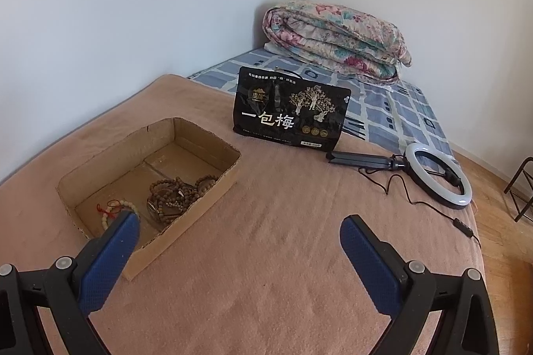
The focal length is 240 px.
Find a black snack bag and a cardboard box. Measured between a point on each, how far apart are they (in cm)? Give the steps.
Black snack bag: at (276, 105), depth ≈ 50.0 cm
Cardboard box: at (171, 148), depth ≈ 46.2 cm
Gap across the image ≈ 22.8 cm
Depth gap = 50.0 − 46.2 = 3.8 cm
Straight-line distance = √(gap across the image² + depth gap²) = √(22.8² + 3.8²) = 23.1 cm
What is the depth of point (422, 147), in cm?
57.3
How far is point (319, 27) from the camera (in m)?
1.015
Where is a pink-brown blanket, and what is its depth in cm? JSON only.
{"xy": [258, 292], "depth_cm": 26.6}
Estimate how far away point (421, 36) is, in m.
1.106
